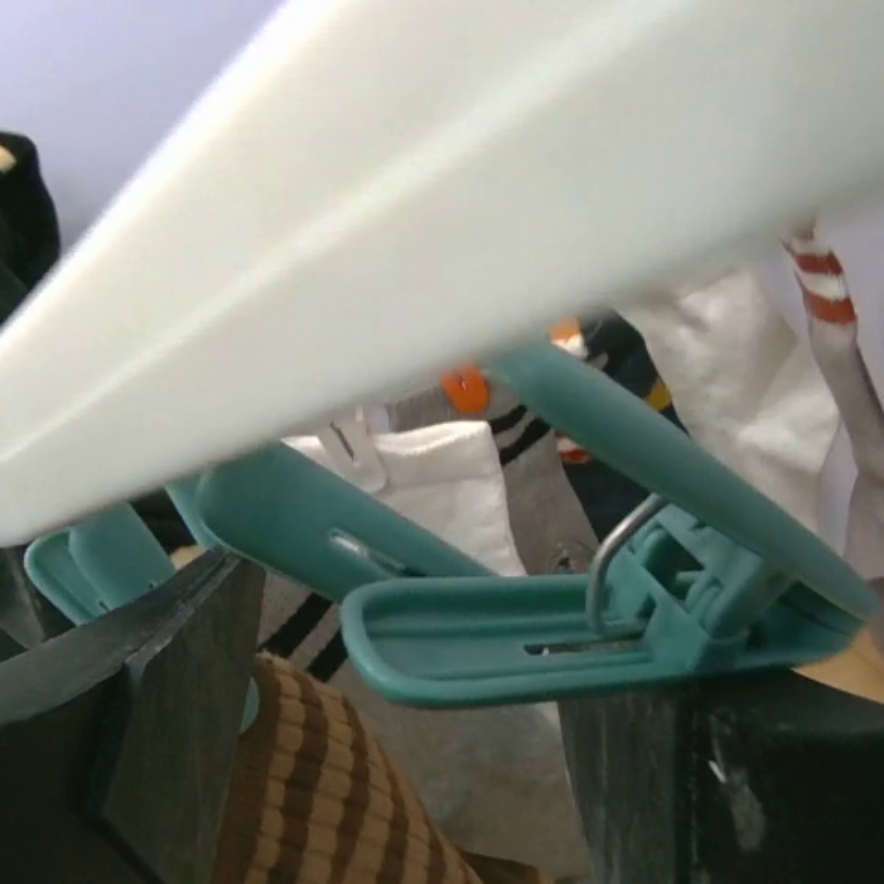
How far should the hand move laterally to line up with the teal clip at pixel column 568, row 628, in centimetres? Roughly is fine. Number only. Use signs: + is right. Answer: +2
